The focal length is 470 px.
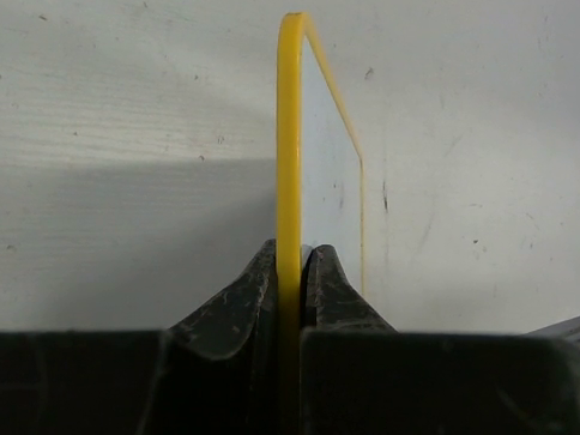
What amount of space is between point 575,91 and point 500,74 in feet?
0.644

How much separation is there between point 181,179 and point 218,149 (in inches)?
1.37

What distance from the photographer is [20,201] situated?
0.266 m

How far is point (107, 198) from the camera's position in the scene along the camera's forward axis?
291mm

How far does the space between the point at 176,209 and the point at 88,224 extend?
0.180 feet

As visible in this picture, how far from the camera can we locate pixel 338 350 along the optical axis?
0.033 meters

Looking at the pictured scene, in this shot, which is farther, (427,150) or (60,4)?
(427,150)

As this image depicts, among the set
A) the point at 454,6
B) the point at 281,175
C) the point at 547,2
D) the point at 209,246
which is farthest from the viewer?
the point at 547,2

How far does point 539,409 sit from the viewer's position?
0.030 metres

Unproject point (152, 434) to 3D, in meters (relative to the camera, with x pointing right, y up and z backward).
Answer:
(-0.012, -0.018, -0.041)

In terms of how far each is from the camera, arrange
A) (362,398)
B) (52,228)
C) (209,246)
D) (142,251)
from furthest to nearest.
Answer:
(209,246), (142,251), (52,228), (362,398)

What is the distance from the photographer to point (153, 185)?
30.7cm

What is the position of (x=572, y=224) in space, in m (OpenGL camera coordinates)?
(0.392, -0.010, -0.628)

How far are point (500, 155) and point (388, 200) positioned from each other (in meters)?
0.193

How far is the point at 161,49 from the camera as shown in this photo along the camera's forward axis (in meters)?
0.309

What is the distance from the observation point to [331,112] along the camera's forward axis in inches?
7.02

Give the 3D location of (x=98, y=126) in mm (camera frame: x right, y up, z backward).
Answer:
(-115, 55, -289)

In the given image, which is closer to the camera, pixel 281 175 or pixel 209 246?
pixel 281 175

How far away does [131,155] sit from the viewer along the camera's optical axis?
29.9 cm

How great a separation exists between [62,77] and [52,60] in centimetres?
1.1

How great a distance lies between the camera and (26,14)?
267 millimetres

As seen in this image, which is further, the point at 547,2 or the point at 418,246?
the point at 547,2

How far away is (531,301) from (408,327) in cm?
22.4
